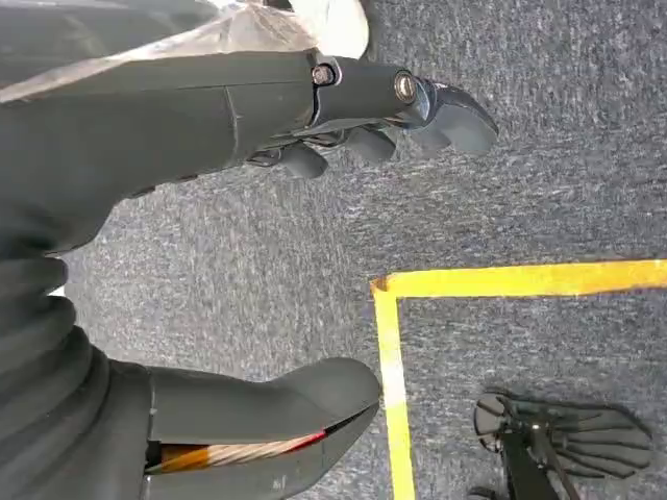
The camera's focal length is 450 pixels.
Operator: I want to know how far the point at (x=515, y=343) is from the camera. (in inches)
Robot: 23.9
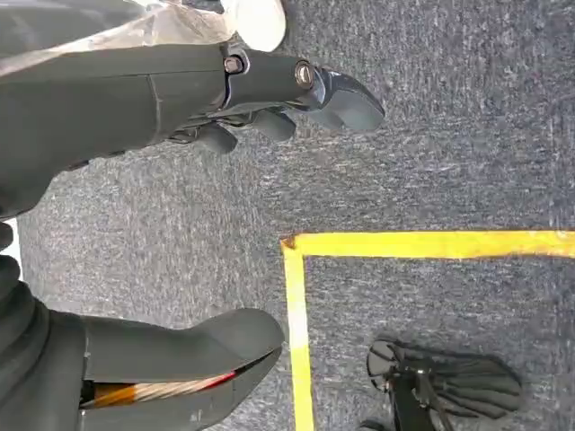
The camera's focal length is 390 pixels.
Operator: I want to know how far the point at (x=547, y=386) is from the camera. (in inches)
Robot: 21.6
